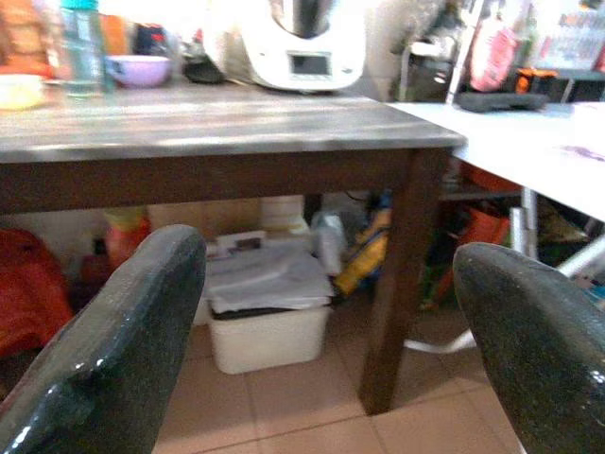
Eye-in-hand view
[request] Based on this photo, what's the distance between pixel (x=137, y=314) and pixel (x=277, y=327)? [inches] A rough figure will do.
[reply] Around 36 inches.
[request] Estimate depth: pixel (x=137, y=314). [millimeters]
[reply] 64 millimeters from the camera.
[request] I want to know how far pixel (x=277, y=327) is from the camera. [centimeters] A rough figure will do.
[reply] That's 95 centimeters.
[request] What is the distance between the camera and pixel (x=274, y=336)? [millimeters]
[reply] It's about 972 millimeters away.
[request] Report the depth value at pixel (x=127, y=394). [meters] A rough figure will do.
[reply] Roughly 0.06 meters from the viewpoint.
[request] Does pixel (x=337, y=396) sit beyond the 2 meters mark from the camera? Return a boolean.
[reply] false
